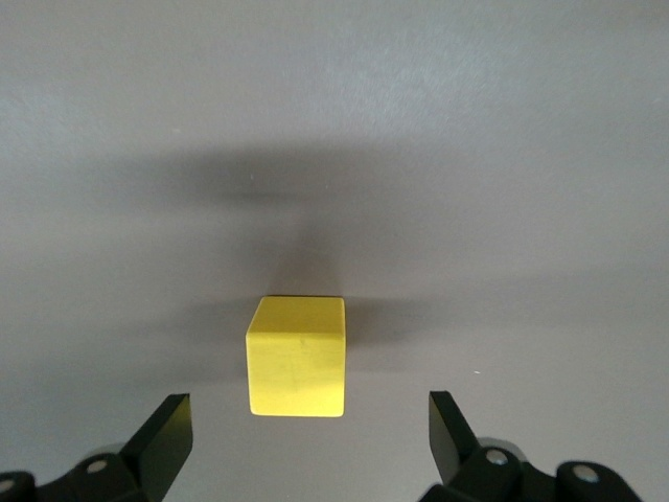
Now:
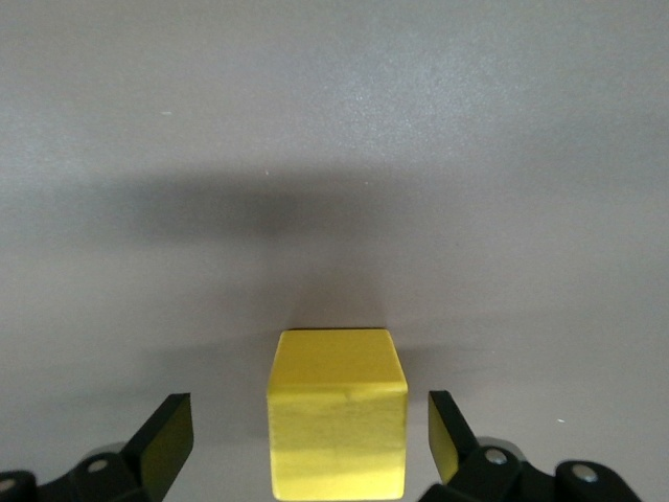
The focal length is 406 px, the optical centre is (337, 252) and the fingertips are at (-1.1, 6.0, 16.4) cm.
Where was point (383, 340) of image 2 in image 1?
[336, 304]
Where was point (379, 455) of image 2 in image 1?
[325, 384]
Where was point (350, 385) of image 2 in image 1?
[305, 334]
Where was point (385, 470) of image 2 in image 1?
[329, 395]
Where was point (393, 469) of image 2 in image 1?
[335, 395]
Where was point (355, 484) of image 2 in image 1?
[308, 405]
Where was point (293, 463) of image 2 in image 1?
[264, 388]
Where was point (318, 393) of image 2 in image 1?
[282, 339]
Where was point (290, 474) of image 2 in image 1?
[262, 396]
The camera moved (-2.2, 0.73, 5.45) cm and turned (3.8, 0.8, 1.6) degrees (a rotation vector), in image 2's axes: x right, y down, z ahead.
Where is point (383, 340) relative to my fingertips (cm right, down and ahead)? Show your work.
In image 1: (336, 304)
Lens distortion: small
With the camera's turn undone = (336, 304) rotated by (-3.8, -0.8, -1.6) degrees = (332, 332)
Disparity in x = 332 − 383 = -51 px
Pixels from centre = 332 − 337 = -5 px
Depth = (focal length × move right − pixels from centre × move ahead) ÷ disparity = (406 × (-2.2) − (-5) × 5.45) ÷ (-51) = (-893.2 − (-27.25)) ÷ (-51) = -865.95 ÷ (-51) = 17.0 cm
Right of the camera = (x − centre x) × depth ÷ focal length = (383 − 337) × 17.0 ÷ 406 = 1.9 cm
Down from the camera = (y − centre y) × depth ÷ focal length = (340 − 252) × 17.0 ÷ 406 = 3.7 cm
From the fingertips = (right, down, depth) − fingertips = (1.9, 3.7, 17.0) − (-1.1, 6.0, 16.4) = (3.0, -2.3, 0.6) cm
Would the fingertips close on that exact spot? no
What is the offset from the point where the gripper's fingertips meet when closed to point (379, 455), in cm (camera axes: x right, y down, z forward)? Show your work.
In image 1: (325, 384)
Lens distortion: small
With the camera's turn undone = (325, 384) rotated by (-3.8, -0.8, -1.6) degrees = (323, 415)
Disparity in x = 323 − 379 = -56 px
Pixels from centre = 323 − 337 = -14 px
Depth = (focal length × move right − pixels from centre × move ahead) ÷ disparity = (406 × (-2.2) − (-14) × 5.45) ÷ (-56) = (-893.2 − (-76.3)) ÷ (-56) = -816.9 ÷ (-56) = 14.6 cm
Right of the camera = (x − centre x) × depth ÷ focal length = (379 − 337) × 14.6 ÷ 406 = 1.5 cm
Down from the camera = (y − centre y) × depth ÷ focal length = (455 − 252) × 14.6 ÷ 406 = 7.3 cm
From the fingertips = (right, down, depth) − fingertips = (1.5, 7.3, 14.6) − (-1.1, 6.0, 16.4) = (2.6, 1.3, -1.8) cm
Would the fingertips close on that exact spot? maybe
